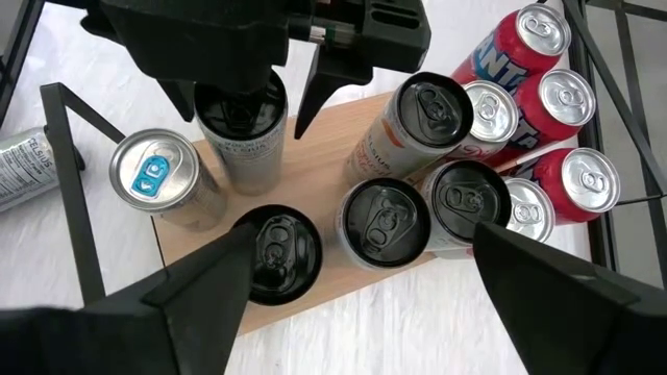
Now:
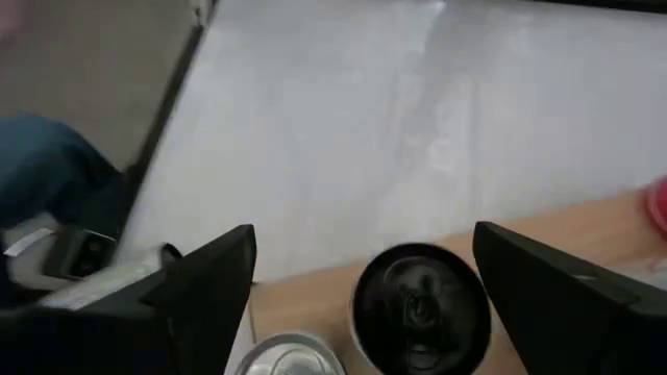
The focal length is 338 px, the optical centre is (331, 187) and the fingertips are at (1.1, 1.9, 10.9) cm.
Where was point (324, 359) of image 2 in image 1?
[186, 151]
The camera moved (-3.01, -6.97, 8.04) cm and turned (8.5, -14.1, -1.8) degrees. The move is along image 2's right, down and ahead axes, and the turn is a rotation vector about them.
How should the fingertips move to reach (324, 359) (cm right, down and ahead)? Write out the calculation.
In image 1: (186, 151)
Lens distortion: small
With the camera's turn undone = (186, 151) rotated by (-8.5, 14.1, 1.8) degrees = (278, 199)
Shift in y = 199 - 359 = -160 px
Pixels from centre = 199 - 187 = 12 px
Depth = (focal length · move down - pixels from centre · move ahead) / shift = (338 · (-6.97) - 12 · 8.04) / (-160) = (-2355.86 - 96.48) / (-160) = -2452.34 / (-160) = 15.3 cm
Right of the camera = (x - centre x) · depth / focal length = (324 - 331) · 15.3 / 338 = -0.3 cm
Down from the camera = (y - centre y) · depth / focal length = (359 - 187) · 15.3 / 338 = 7.8 cm
Offset = (right, down, depth) - fingertips = (-0.3, 7.8, 15.3) - (1.1, 1.9, 10.9) = (-1.4, 5.9, 4.4) cm
Between the fingers? no
